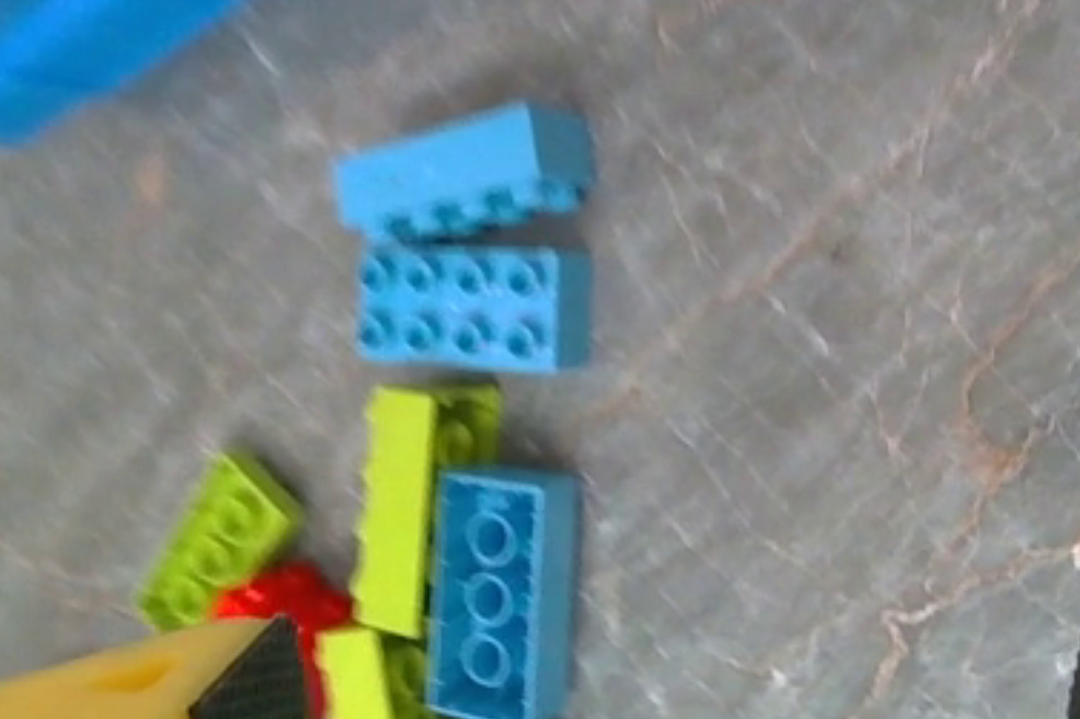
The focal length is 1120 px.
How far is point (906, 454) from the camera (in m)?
0.272
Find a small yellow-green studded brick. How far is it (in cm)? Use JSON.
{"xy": [242, 522], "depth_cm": 34.5}
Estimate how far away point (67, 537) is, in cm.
38.8
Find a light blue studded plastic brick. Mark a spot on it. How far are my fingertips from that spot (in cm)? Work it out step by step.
Where the fingertips would meet: pixel (686, 669), depth ≈ 9.3 cm
Light blue studded plastic brick: pixel (462, 307), depth ≈ 30.2 cm
Forward = object depth - fingertip depth = 30.2 - 9.3 = 20.9 cm
Right of the fingertips ≈ -6.0 cm
Down from the fingertips ≈ -1.9 cm
Straight-line distance = √(forward² + right² + down²) = √(20.9² + (-6.0)² + (-1.9)²) = 21.8 cm
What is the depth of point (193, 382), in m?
0.365
